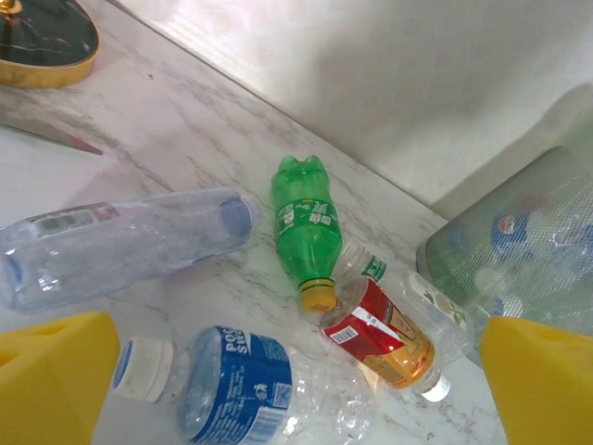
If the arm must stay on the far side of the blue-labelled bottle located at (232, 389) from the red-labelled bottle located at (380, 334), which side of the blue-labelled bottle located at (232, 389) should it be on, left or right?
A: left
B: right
A
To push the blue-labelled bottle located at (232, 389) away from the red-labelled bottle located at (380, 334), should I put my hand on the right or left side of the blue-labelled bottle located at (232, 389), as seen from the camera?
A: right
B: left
A
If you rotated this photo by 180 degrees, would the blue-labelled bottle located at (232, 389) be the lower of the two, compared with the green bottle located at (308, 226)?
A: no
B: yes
A
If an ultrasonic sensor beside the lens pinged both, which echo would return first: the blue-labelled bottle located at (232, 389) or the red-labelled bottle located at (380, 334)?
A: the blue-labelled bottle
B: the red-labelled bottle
A
